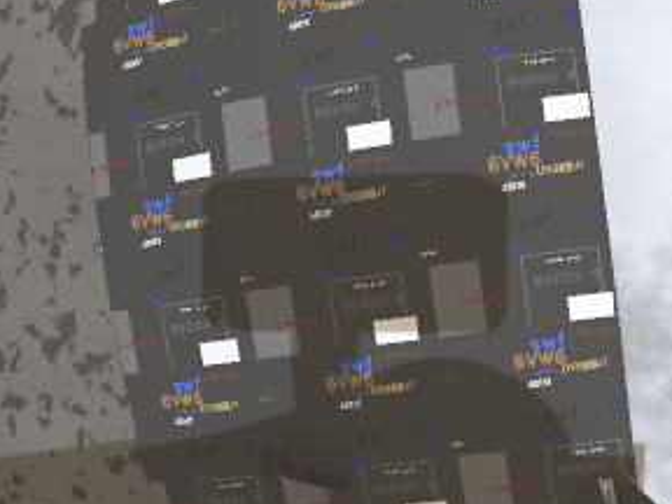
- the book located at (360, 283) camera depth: 22 cm.
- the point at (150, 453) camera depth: 24 cm.
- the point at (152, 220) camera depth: 23 cm.
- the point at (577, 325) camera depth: 20 cm.
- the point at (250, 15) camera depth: 22 cm.
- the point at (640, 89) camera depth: 21 cm.
